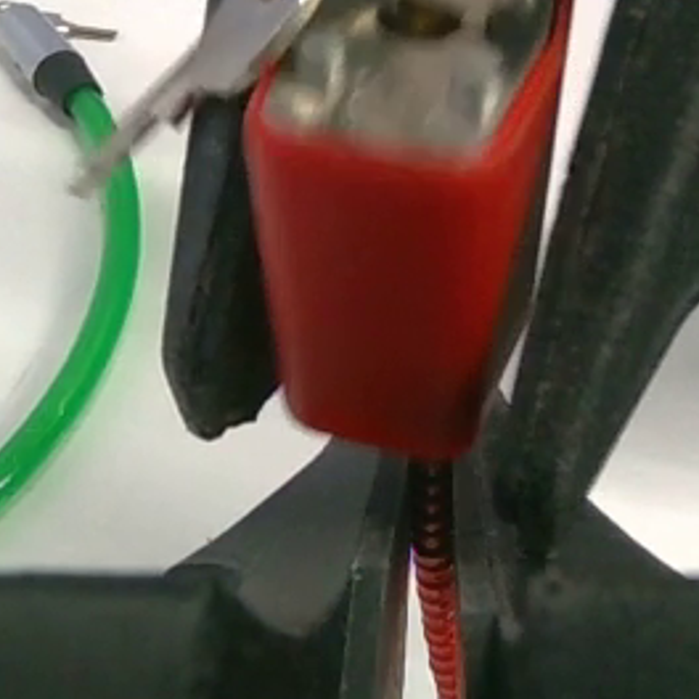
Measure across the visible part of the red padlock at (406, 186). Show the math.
Physical span ≈ 1.9 cm
Edge pixels: (247, 160), (534, 208)
Span in the image = √((534 - 247)² + (208 - 160)²) = 291 px
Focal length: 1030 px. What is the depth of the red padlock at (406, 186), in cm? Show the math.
Distance from the camera = focal length × physical span / span in the image = 1030 × 1.9 / 291 = 6.7 cm
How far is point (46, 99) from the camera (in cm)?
40.1
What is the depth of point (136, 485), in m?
0.293
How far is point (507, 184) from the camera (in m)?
0.066
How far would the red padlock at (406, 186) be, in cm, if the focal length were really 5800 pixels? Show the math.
Distance from the camera = focal length × physical span / span in the image = 5800 × 1.9 / 291 = 37.9 cm
